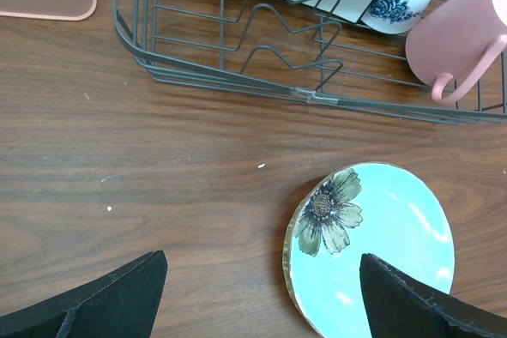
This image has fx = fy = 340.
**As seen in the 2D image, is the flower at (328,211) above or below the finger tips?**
above

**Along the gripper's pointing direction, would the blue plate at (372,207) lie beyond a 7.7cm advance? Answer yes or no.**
yes

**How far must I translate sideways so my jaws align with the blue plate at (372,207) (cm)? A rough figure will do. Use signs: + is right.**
11

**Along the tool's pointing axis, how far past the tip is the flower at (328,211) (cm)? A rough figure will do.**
15

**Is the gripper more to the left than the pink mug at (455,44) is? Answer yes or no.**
yes

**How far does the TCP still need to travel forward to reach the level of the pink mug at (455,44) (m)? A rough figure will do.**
0.27

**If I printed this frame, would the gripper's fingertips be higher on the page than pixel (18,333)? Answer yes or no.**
yes

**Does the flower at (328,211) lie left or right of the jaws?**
right

